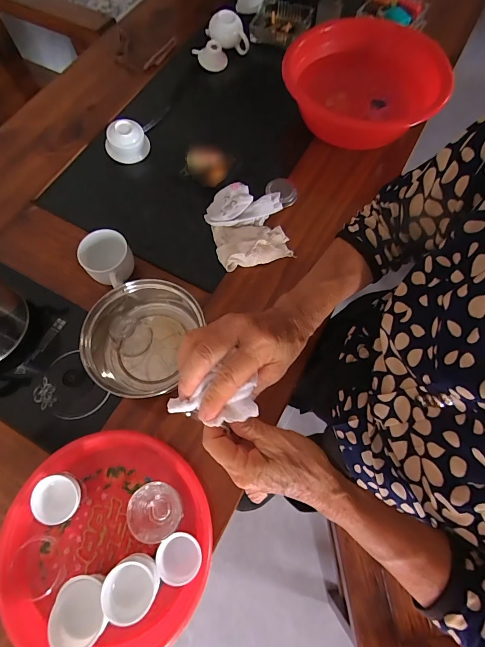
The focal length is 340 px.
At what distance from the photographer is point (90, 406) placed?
1.669 ft

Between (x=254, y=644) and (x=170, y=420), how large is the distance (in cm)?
90.6

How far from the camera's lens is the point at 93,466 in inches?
18.72

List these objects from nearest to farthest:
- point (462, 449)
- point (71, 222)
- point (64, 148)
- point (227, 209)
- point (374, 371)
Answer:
point (462, 449), point (374, 371), point (227, 209), point (71, 222), point (64, 148)

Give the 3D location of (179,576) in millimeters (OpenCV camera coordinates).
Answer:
(-75, 298, 406)

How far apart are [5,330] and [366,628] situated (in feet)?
2.775

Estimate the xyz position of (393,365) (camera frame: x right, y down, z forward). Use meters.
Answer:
(0.144, 0.040, 0.328)

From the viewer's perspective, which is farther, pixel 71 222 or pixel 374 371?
pixel 71 222

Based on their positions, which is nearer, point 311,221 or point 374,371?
point 374,371

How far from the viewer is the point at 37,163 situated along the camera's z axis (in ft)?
2.189

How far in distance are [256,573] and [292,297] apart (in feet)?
3.273

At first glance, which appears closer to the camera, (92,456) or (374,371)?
(374,371)

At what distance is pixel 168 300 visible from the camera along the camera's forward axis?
0.526 m

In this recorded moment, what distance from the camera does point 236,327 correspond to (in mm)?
281

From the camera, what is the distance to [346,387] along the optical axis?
1.358 ft

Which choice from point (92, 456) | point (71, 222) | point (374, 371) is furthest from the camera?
point (71, 222)

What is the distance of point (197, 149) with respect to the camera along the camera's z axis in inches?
26.10

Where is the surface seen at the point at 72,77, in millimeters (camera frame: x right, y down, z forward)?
(-363, -525, 734)

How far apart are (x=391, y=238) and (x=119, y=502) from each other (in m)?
0.469

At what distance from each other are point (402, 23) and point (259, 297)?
676 mm

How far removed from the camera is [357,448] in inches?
15.69

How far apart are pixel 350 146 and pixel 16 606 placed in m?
0.854

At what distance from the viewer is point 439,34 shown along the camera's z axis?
79.8cm
